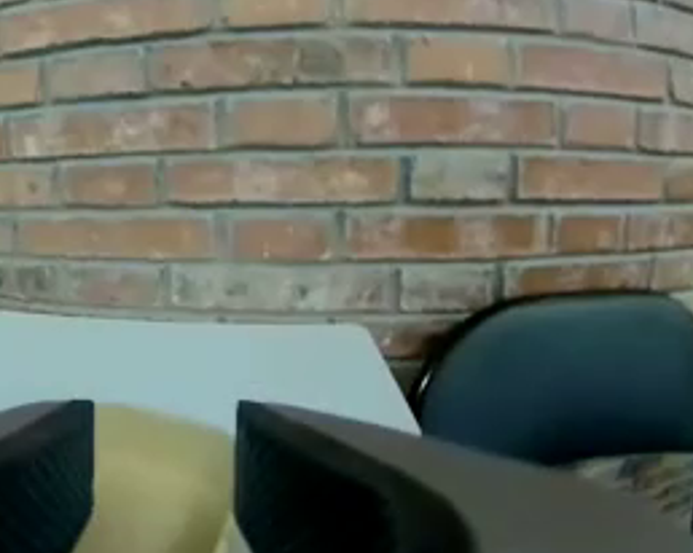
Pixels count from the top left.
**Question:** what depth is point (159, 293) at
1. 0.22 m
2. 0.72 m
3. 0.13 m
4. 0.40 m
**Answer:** 4

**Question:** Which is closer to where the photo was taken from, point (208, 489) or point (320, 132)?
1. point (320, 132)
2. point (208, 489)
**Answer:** 2

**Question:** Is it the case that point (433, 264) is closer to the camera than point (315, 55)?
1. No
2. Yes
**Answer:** 1

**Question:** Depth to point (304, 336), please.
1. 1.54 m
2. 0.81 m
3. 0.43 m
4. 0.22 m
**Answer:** 3

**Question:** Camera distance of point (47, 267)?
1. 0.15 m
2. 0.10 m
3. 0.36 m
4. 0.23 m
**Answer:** 3

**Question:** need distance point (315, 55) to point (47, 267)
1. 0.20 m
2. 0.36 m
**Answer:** 2

